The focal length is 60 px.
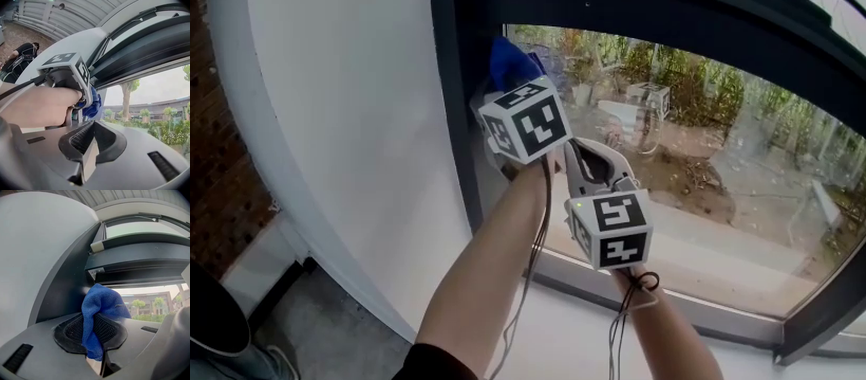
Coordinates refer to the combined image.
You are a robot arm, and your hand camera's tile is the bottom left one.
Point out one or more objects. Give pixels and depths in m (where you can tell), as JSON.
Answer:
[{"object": "crossbar", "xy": [142, 251]}, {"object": "blue cloth", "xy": [101, 305], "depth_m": 0.095}]

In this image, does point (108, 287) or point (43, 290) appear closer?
point (43, 290)

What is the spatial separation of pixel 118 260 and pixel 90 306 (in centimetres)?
9.1

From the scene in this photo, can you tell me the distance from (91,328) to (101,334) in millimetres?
21

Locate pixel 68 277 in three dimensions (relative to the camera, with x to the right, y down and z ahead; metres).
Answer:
(-0.045, -0.013, 0.086)

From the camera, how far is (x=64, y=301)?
78mm

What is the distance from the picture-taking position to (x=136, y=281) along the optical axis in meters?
0.122

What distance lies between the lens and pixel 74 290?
3.77 inches

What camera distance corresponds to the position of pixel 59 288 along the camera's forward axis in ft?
0.237

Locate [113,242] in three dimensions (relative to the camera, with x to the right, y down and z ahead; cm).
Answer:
(4.4, -9.9, 11.1)

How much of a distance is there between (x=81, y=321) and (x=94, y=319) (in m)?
0.023

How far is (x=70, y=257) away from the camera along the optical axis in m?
0.091

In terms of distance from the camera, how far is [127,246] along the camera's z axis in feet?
0.330

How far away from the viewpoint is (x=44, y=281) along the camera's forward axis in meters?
0.076

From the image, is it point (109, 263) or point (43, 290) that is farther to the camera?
point (109, 263)

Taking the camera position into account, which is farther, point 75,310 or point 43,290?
point 75,310

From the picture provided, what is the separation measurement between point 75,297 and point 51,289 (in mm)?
46

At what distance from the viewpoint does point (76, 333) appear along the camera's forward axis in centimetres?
6.6
